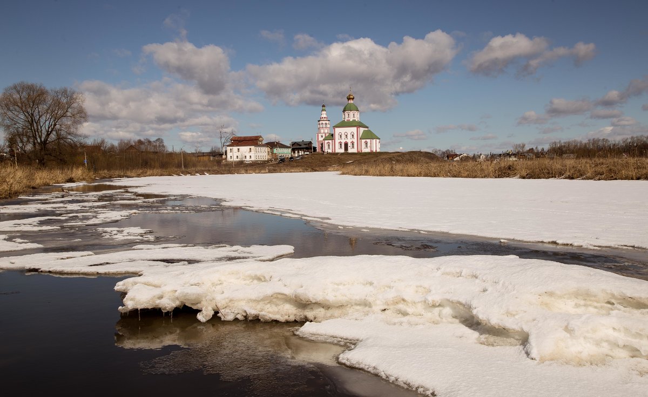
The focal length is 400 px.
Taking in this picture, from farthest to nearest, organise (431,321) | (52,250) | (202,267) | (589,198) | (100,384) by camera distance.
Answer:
(589,198), (52,250), (202,267), (431,321), (100,384)

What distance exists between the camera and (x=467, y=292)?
162 inches

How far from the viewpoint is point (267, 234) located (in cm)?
934

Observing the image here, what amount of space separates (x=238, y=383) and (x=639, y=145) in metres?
48.2

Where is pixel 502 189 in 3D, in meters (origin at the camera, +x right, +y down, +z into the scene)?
(8.45, -0.45, 18.97)

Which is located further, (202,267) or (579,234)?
(579,234)

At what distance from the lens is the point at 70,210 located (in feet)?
45.7

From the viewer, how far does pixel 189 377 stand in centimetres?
324

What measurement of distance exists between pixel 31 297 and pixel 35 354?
1.86m

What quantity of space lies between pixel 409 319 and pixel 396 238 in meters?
4.52

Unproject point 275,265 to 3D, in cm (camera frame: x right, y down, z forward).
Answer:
(-65, 91, 540)

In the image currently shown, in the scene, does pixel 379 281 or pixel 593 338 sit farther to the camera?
pixel 379 281

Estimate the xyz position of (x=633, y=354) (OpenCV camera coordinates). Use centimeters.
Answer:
(241, 122, 312)

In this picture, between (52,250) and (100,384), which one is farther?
(52,250)

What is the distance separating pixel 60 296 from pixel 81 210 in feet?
33.2

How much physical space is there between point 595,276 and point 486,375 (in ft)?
6.01

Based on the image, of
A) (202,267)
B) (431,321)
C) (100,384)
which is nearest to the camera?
(100,384)

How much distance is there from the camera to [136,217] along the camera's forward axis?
12422 millimetres

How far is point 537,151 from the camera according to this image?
3328cm

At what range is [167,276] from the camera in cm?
511

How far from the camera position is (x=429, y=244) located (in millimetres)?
7980

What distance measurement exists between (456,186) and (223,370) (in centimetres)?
2007

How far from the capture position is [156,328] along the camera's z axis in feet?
14.4
